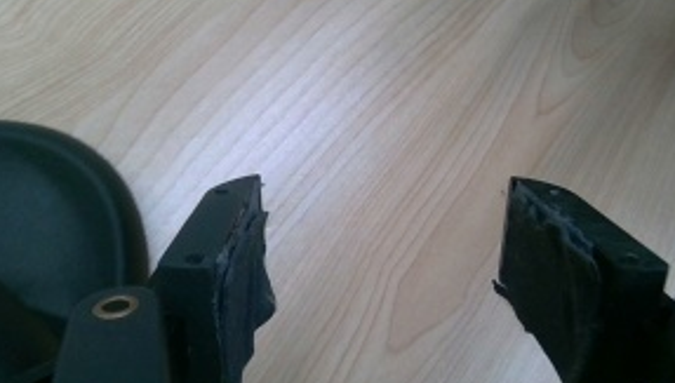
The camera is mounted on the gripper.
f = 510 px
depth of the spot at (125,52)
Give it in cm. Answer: Maybe 19.0cm.
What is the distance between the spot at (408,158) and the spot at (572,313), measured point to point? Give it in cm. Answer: Around 12.5cm, point to point.
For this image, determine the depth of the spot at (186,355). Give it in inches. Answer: Approximately 2.9in.
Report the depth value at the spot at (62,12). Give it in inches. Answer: Depth: 7.5in.
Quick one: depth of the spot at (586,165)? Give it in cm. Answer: Roughly 22.0cm.
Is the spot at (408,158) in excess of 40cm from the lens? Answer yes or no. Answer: no
